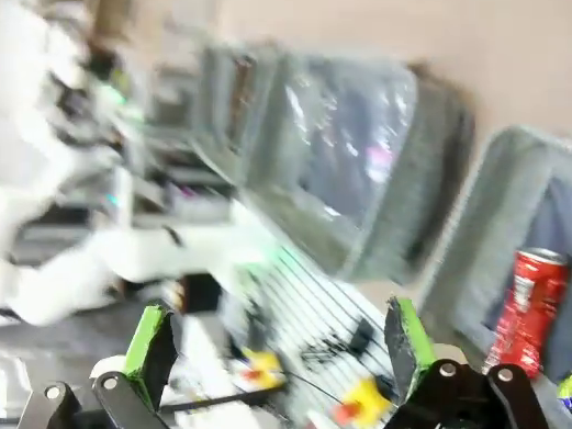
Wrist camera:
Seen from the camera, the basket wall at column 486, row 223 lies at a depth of 0.346 m.
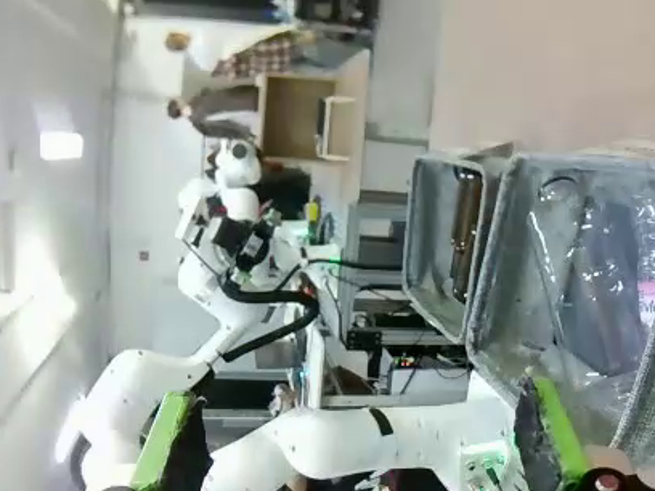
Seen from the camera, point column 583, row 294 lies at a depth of 0.563 m.
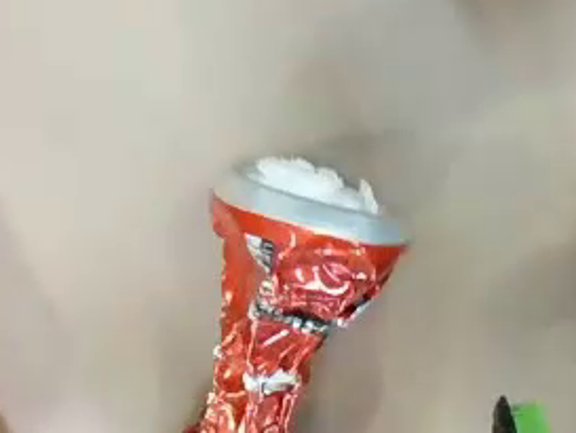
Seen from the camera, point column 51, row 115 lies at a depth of 0.218 m.
